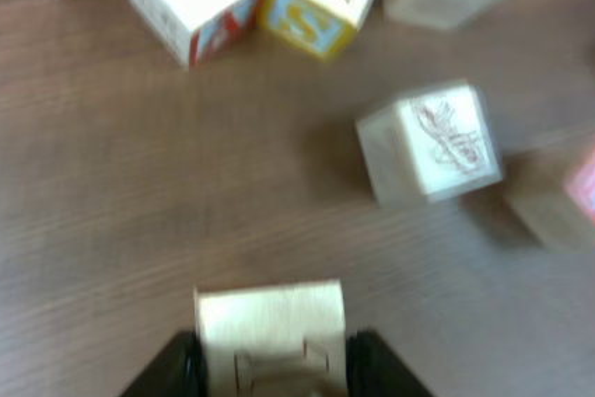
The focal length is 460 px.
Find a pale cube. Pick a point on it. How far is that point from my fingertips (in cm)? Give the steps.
Where the fingertips would meet: pixel (275, 354), depth ≈ 9.5 cm
Pale cube: pixel (429, 150), depth ≈ 14.7 cm
Ahead = object depth - fingertip depth = 14.7 - 9.5 = 5.2 cm
Right of the fingertips ≈ 4.9 cm
Down from the fingertips ≈ -4.7 cm
Distance = √(ahead² + right² + down²) = √(5.2² + 4.9² + (-4.7)²) = 8.6 cm
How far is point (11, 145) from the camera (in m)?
0.145
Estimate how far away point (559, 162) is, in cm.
17.3
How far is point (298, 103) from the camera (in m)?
0.171
